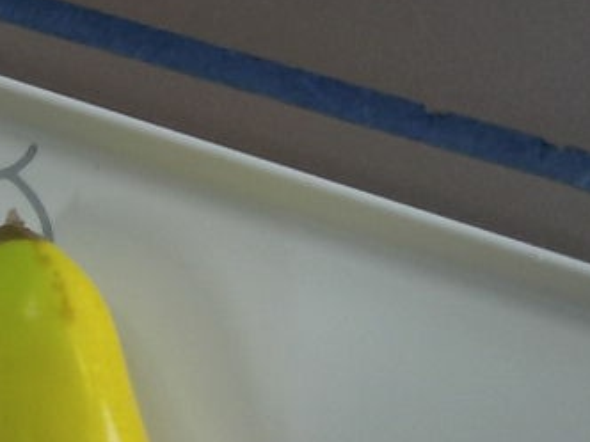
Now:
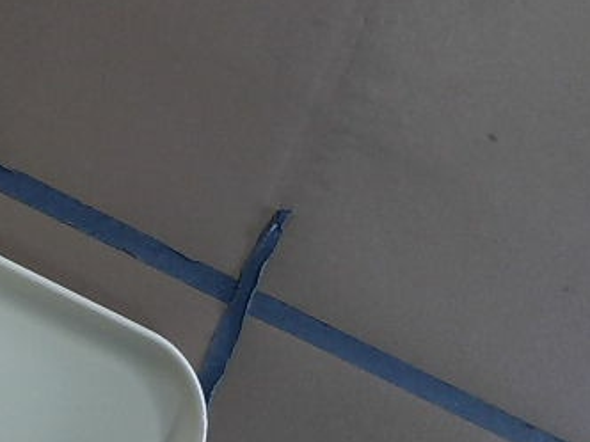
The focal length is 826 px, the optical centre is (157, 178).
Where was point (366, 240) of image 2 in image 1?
out of view
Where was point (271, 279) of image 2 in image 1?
out of view
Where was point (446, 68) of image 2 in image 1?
out of view
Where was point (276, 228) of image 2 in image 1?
out of view
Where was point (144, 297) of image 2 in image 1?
out of view
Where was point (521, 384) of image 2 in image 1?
out of view
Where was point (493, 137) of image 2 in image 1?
out of view
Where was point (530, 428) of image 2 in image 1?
out of view
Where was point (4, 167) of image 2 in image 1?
out of view
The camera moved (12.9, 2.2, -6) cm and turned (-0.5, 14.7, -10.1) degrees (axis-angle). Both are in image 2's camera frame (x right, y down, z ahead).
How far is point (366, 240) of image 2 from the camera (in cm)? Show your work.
Same point in image 1: out of view, so can't triangulate
Depth ≈ 33.2 cm
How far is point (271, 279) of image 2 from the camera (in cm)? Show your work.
Same point in image 1: out of view, so can't triangulate
Depth ≈ 31.9 cm
